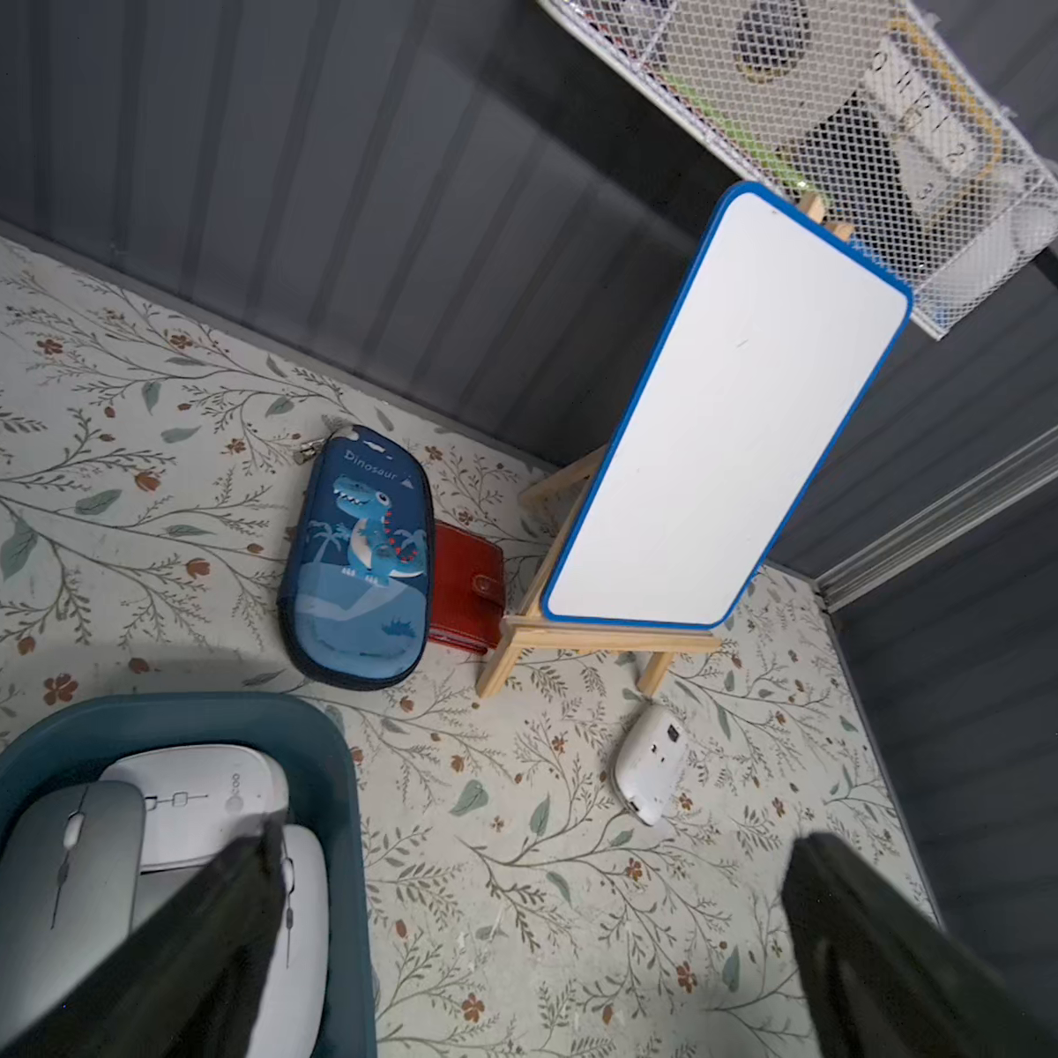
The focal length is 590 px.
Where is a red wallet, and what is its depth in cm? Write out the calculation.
Location: (470, 597)
Opposite edges: (465, 650), (472, 533)
Size in pixels = √((472 − 465)² + (650 − 533)²) = 117 px
True size ≈ 10.4 cm
Distance = focal length × true size / size in pixels = 590 × 10.4 / 117 = 52.4 cm
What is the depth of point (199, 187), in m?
0.49
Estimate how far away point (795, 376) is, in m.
0.43
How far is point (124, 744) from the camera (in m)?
0.32
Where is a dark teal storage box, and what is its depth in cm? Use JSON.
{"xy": [64, 751], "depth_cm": 29.2}
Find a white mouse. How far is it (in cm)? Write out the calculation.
Location: (652, 755)
Opposite edges: (631, 809), (671, 712)
Size in pixels = √((671 − 631)² + (809 − 712)²) = 105 px
True size ≈ 9.4 cm
Distance = focal length × true size / size in pixels = 590 × 9.4 / 105 = 52.8 cm
